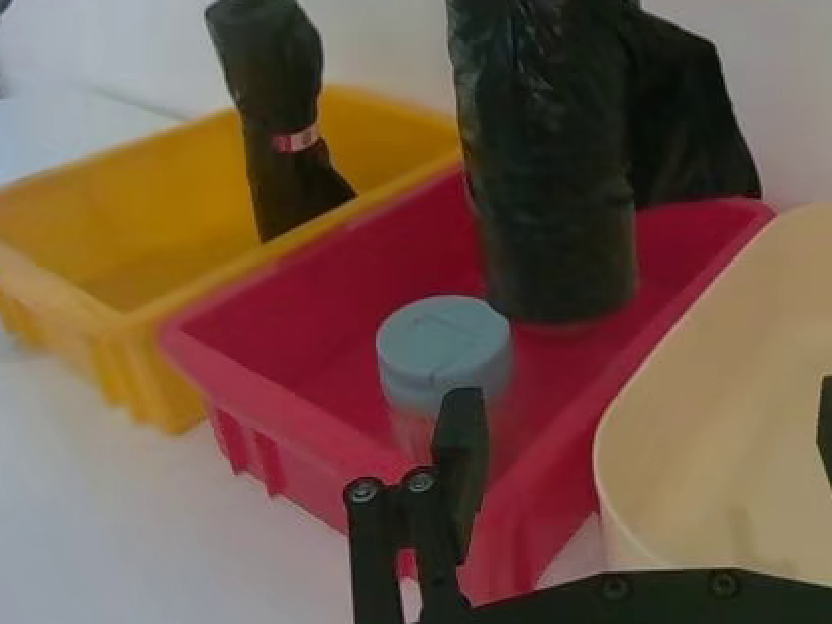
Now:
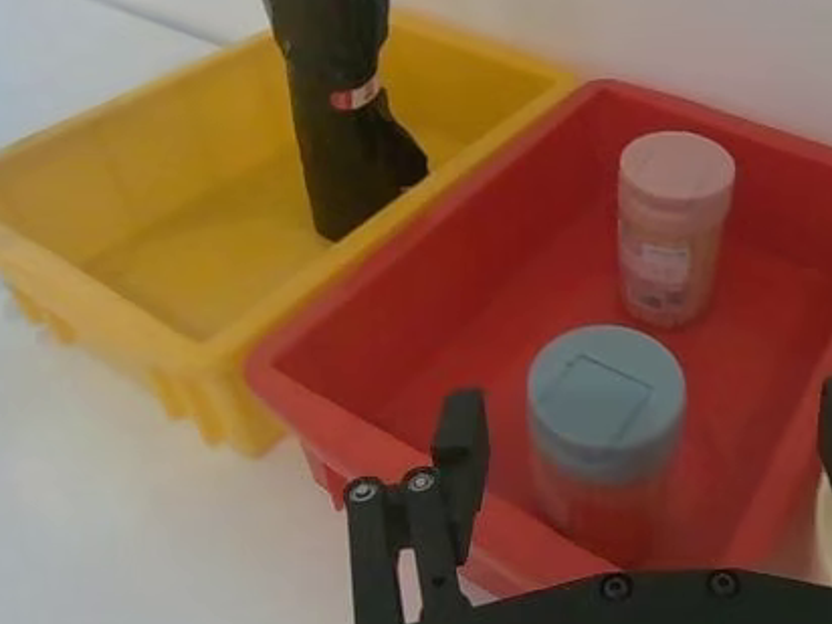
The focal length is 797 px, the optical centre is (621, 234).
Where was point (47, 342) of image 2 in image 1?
[20, 346]
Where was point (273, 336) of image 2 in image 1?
[187, 309]
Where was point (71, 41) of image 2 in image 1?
[91, 126]
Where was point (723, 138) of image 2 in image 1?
hidden
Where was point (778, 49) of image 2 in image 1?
hidden
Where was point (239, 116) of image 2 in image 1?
[212, 172]
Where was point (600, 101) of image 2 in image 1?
hidden
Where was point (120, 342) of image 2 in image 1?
[65, 316]
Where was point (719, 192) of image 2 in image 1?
hidden
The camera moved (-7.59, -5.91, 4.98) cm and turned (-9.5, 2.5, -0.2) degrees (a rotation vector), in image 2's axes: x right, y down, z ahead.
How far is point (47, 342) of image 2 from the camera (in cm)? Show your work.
Same point in image 1: (20, 346)
Lens distortion: too large to triangulate
Depth by eye ≈ 35.5 cm
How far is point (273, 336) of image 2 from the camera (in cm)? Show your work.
Same point in image 1: (187, 309)
Lens distortion: small
Corrected for the turn = (187, 309) rotated by (9.5, -2.5, 0.2) degrees = (142, 175)
Shift in y = 175 - 336 = -161 px
Pixels from centre = 175 - 234 = -59 px
Depth = (focal length · move down - pixels from centre · move ahead) / shift = (797 · (-5.91) - (-59) · 4.98) / (-161) = (-4710.27 - (-293.82)) / (-161) = -4416.45 / (-161) = 27.4 cm
